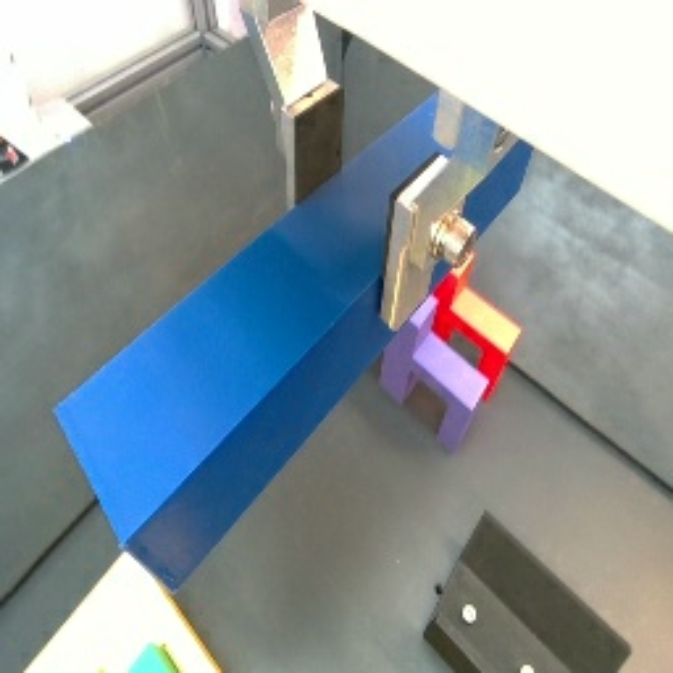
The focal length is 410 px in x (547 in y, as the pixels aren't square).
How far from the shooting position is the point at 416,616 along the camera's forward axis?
0.339m

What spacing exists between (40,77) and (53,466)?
56.4 cm

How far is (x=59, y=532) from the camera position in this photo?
35.3 centimetres

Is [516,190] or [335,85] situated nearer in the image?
[335,85]

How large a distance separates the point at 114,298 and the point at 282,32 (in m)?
0.309

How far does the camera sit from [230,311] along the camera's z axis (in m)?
0.134

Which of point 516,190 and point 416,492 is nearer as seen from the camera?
point 516,190

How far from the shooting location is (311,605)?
0.342 m

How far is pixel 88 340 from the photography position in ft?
1.200

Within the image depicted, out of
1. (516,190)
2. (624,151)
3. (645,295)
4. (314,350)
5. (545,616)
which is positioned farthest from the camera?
(645,295)

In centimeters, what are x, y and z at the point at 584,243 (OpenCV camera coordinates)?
(24.4, -6.9, 38.9)

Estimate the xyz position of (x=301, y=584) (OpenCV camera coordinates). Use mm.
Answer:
(-23, 157, 349)

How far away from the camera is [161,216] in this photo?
0.403 m

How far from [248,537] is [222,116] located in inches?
12.75

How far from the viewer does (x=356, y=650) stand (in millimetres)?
327

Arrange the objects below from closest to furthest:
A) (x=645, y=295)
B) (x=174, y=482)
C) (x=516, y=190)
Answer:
1. (x=174, y=482)
2. (x=516, y=190)
3. (x=645, y=295)

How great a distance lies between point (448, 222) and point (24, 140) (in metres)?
0.487

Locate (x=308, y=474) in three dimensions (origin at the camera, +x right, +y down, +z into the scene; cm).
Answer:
(-1.9, 9.7, 39.5)

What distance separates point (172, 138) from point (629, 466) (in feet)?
1.696

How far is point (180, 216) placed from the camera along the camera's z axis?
0.414 meters

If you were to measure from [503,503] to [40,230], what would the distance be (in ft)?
1.475

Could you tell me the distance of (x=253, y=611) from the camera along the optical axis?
1.112ft
